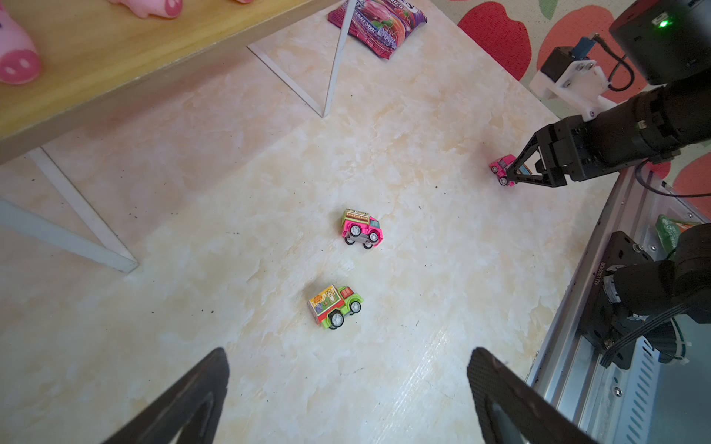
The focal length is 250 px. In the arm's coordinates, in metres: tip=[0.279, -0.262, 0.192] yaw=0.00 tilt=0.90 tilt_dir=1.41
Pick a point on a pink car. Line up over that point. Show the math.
Pink car: at (502, 164)
Going straight down, the gripper lands at: (314, 344)
Error right in the image ≈ 0.278 m
Error up in the image ≈ 0.232 m
Image right, in the arm's axes = (cos(yaw), sin(yaw)) = (cos(0.00), sin(0.00)) = (1.000, 0.000)
Image up, in the arm's axes = (-sin(yaw), cos(yaw)) = (0.000, 1.000)
Move = error right × image right + error up × image up = 0.278 × (1.000, 0.000) + 0.232 × (0.000, 1.000) = (0.278, 0.232) m
Goal = tip + move = (0.279, -0.262) + (0.278, 0.232) = (0.557, -0.030) m
Length of the move = √(0.278² + 0.232²) = 0.362 m
Already lined up (within 0.02 m)? 0.362 ≥ 0.02, so no
